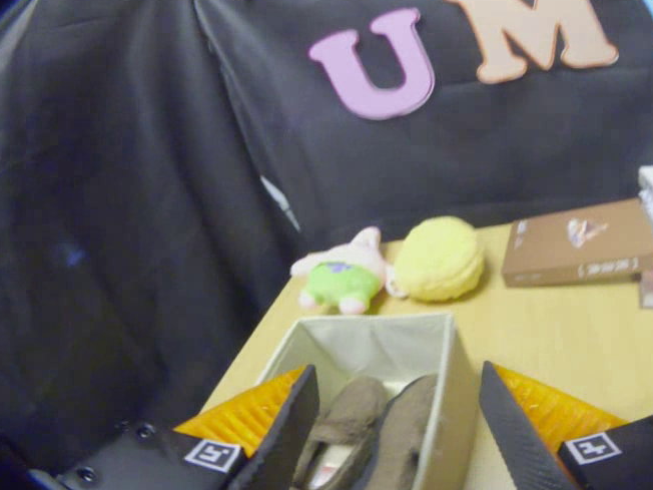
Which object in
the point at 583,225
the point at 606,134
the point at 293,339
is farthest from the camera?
the point at 606,134

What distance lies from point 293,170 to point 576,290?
898 mm

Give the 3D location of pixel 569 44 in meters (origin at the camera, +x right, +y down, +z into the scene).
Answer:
(0.541, -0.577, 0.484)

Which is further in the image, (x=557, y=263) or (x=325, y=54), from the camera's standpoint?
(x=325, y=54)

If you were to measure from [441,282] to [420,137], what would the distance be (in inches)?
20.96

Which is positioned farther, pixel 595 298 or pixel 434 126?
pixel 434 126

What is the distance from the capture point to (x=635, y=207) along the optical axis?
0.41 metres

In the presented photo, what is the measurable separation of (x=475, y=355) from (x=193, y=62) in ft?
3.80

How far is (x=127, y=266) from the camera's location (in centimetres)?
69.0

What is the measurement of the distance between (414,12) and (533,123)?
1.551 ft

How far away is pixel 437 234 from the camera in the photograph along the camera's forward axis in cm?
57.4

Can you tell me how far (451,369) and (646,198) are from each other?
579 millimetres

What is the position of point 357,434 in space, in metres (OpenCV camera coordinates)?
(0.021, 0.249, 0.320)

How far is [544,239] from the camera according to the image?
1.665 ft

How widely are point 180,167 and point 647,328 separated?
110.6 centimetres

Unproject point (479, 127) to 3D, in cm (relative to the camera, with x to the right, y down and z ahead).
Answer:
(38.7, -36.3, 75.0)

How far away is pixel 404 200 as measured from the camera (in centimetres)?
97.0

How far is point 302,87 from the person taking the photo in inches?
34.95

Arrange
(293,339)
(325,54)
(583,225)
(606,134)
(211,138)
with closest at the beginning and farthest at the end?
(293,339)
(583,225)
(606,134)
(325,54)
(211,138)

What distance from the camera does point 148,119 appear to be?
74.0 cm

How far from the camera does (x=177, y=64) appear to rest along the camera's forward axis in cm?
79.5

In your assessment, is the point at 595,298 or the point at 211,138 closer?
the point at 595,298

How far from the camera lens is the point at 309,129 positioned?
95.9cm
